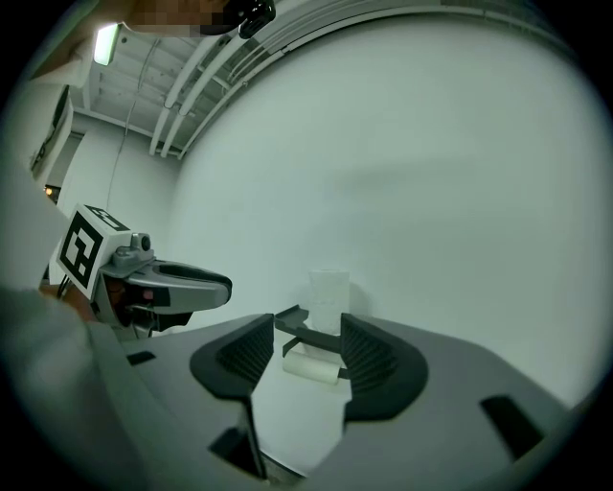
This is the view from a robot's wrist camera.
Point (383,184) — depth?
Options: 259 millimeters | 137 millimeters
259 millimeters
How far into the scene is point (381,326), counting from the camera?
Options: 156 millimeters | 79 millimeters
79 millimeters
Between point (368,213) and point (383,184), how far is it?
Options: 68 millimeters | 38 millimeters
68 millimeters
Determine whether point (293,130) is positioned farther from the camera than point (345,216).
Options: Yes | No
Yes
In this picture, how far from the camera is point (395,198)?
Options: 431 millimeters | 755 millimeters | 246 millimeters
246 millimeters
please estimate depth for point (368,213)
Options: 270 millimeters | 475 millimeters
270 millimeters
